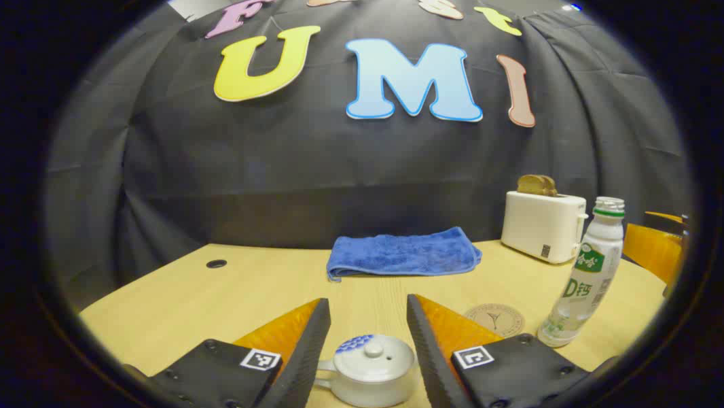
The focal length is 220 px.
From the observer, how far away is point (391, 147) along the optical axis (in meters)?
0.558

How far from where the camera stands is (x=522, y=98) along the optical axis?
52.7 cm

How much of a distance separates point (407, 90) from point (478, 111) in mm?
222

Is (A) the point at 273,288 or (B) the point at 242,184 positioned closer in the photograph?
(A) the point at 273,288

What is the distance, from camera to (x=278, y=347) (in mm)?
73

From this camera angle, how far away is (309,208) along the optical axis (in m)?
0.581

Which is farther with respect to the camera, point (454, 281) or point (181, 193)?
point (181, 193)

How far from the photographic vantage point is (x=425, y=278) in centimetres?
41.7

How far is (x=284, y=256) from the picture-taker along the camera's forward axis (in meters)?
0.559

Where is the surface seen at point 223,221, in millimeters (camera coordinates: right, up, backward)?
(-426, -60, -579)

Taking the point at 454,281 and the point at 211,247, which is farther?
the point at 211,247

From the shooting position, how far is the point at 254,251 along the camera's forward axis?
0.583 metres

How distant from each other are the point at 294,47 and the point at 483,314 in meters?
0.881

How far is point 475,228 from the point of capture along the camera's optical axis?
0.591 m

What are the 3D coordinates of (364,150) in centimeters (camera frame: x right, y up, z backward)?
(0.6, 15.8, -56.0)

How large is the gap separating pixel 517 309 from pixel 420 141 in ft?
1.644

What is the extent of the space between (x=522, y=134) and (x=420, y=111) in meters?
0.372

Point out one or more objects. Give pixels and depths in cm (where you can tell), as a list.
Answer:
- table (200,309): 26.0 cm
- teapot (370,380)
